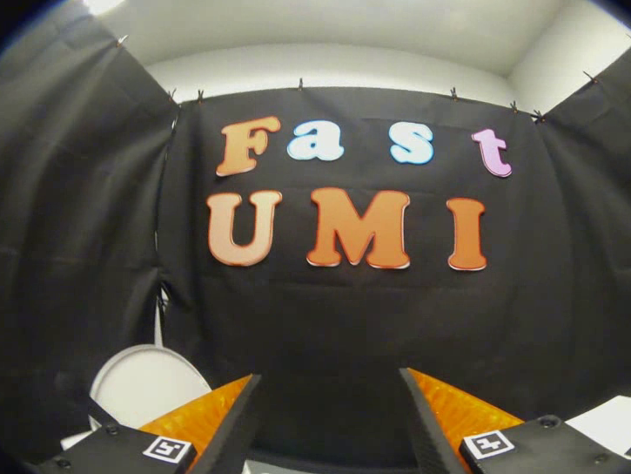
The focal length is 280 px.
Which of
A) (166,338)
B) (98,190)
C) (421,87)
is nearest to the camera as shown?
(98,190)

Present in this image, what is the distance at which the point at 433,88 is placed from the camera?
5.499ft

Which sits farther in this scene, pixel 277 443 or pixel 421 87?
pixel 421 87

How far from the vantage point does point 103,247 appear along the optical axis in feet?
2.976

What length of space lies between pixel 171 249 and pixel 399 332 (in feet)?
3.546

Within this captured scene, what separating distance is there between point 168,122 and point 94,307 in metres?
1.109

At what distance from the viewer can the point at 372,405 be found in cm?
94.7

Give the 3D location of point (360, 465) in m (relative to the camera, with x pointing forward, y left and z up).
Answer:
(0.900, -0.190, -1.213)

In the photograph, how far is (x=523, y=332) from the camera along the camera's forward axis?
926mm

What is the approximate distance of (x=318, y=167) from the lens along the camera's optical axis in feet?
3.918

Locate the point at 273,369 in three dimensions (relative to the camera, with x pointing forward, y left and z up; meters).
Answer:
(1.060, 0.183, -0.627)

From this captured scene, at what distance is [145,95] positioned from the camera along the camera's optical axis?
106.1 cm

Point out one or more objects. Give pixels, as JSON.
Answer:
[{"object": "round white plastic lid", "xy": [146, 383]}]

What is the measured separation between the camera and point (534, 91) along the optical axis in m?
1.444

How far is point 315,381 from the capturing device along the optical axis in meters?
1.014

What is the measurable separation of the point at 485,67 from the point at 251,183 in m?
2.318

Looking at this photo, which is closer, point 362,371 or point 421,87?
point 362,371

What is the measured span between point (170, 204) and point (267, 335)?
2.760 ft
